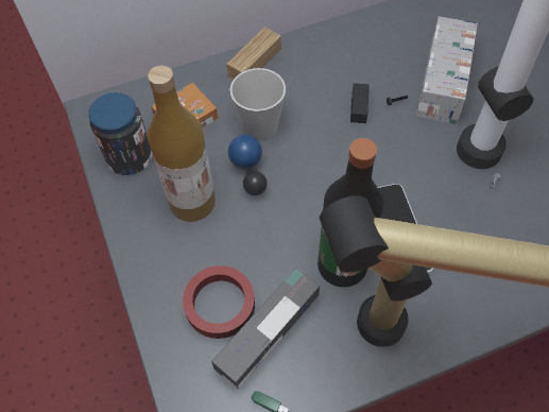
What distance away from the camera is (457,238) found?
0.610 m

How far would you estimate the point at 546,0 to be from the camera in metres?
0.751

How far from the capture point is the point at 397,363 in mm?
879

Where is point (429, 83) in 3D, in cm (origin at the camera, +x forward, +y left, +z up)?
(105.0, -25.9, 20.5)

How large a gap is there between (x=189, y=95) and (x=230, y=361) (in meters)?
0.485

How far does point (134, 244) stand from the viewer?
3.216ft

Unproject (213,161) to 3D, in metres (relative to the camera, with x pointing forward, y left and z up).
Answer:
(1.058, 0.103, 0.075)

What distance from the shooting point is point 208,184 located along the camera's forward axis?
94.8 centimetres

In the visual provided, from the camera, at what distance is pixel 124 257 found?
3.180 ft

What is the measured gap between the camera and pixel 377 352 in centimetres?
88.8

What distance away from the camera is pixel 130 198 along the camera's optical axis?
102.4cm

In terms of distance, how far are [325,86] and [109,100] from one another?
392mm

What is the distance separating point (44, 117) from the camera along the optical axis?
210.2cm

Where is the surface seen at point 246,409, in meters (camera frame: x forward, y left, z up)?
(0.850, 0.038, -0.276)
